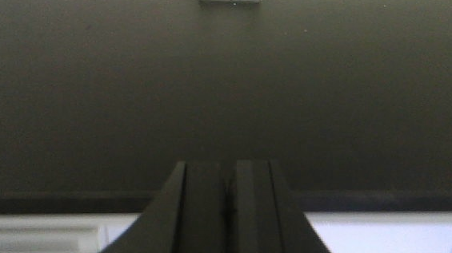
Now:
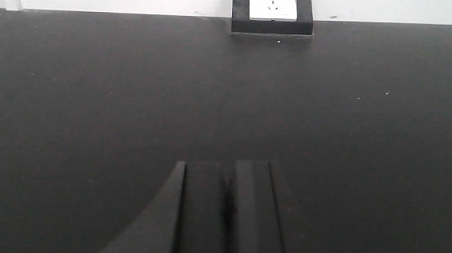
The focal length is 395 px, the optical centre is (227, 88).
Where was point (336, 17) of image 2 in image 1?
out of view
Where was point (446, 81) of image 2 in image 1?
[350, 24]
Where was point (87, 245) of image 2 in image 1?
[112, 97]
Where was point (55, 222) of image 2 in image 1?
[90, 89]
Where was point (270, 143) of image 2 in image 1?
[223, 55]
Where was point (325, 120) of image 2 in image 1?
[261, 44]
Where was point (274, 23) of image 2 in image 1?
out of view
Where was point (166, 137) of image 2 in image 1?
[153, 54]
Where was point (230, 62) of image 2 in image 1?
[198, 16]
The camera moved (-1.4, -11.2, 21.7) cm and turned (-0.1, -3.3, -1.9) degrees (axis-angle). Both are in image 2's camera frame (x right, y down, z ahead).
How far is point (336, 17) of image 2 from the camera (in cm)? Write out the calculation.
In image 1: out of view, so can't triangulate
Estimated depth: about 79.4 cm
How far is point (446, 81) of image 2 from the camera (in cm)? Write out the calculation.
In image 1: (350, 24)
Lens distortion: small
With the camera's turn undone = (350, 24) rotated by (0.1, 3.3, 1.9) degrees = (378, 27)
Disparity in x = 378 - 446 = -68 px
Pixels from centre = 378 - 227 = 151 px
Depth = (focal length * move right - pixels from centre * move ahead) / disparity = (395 * (-1.4) - 151 * 21.7) / (-68) = (-553 - 3276.7) / (-68) = -3829.7 / (-68) = 56.3 cm
